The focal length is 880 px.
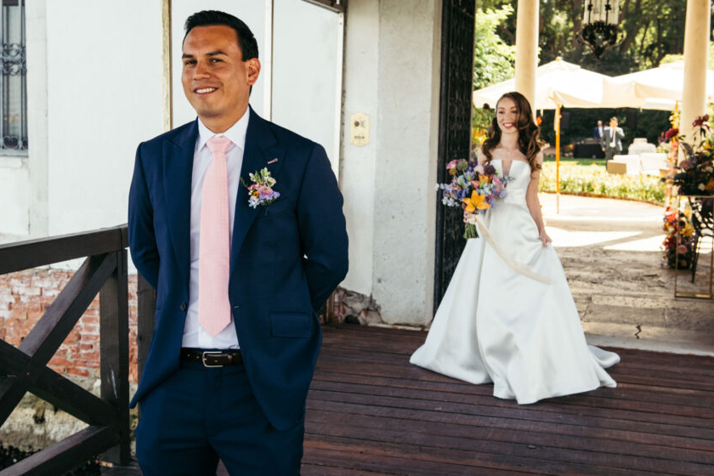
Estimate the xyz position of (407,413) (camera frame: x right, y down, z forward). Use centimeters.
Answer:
(29, 100, 504)

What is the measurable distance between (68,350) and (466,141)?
389cm

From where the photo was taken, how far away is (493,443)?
4.60m

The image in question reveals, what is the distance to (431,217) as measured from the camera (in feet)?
23.2

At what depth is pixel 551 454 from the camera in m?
4.45

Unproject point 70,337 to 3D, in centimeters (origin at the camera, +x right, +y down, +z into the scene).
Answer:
(-233, 82, 711)

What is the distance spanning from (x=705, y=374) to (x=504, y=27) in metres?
28.0

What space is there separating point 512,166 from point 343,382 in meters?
1.79

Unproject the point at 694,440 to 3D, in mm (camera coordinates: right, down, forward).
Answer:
(1763, 1061, 4675)

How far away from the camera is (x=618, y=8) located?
359 inches

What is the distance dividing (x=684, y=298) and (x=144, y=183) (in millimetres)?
7458

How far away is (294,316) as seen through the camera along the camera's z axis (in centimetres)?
232

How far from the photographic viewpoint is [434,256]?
715 cm

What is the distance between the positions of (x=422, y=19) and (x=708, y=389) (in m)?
3.38

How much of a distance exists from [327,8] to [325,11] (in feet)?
0.87

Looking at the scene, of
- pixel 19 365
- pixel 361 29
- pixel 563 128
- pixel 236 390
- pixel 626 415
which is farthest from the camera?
pixel 563 128

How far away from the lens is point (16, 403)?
11.0ft

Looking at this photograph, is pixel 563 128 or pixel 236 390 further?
pixel 563 128

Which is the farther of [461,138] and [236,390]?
[461,138]

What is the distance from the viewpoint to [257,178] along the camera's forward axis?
2.26 meters

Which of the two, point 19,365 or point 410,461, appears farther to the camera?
point 410,461

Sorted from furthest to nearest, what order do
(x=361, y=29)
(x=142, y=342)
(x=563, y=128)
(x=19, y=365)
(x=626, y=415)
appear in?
(x=563, y=128) → (x=361, y=29) → (x=626, y=415) → (x=142, y=342) → (x=19, y=365)

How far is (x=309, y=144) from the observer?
2.41m
